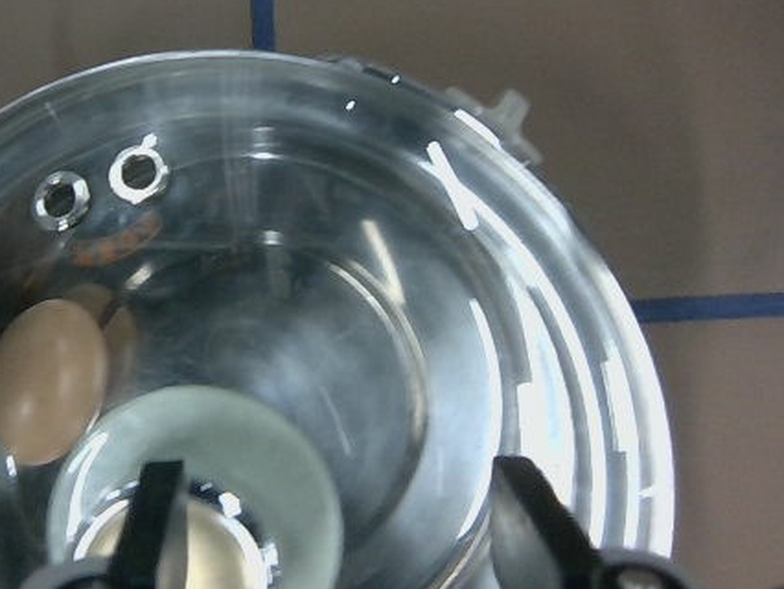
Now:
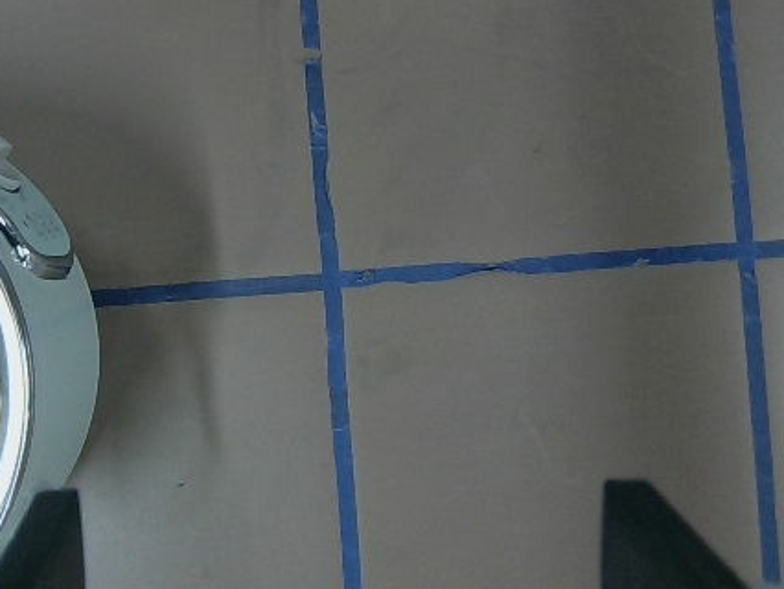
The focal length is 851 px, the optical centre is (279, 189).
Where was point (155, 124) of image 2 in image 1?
[621, 77]
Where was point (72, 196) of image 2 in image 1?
hidden
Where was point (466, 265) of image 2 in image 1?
out of view
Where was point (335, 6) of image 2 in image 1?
out of view
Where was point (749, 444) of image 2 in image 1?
out of view
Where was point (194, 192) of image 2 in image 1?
[674, 172]
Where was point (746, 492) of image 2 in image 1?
out of view
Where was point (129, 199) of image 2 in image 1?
[583, 181]
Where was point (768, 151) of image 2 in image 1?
out of view
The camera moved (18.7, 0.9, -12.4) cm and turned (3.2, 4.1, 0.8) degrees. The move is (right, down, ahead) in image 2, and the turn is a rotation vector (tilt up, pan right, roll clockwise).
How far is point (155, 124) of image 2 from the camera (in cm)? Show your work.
In image 1: (621, 77)
Lens distortion: small
Corrected for the turn = (621, 77) rotated by (-3.2, -4.1, -0.8) degrees = (549, 123)
Parallax in x = 549 − 155 = 394 px
Pixels from centre = 549 − 279 = 270 px
Depth = (focal length × move right − pixels from centre × move ahead) / parallax = (851 × 18.7 − 270 × (-12.4)) / 394 = (15913.7 − (-3348)) / 394 = 19261.7 / 394 = 48.9 cm
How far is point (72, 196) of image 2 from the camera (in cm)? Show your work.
In image 1: hidden, so can't triangulate
Estimated depth ≈ 48.8 cm
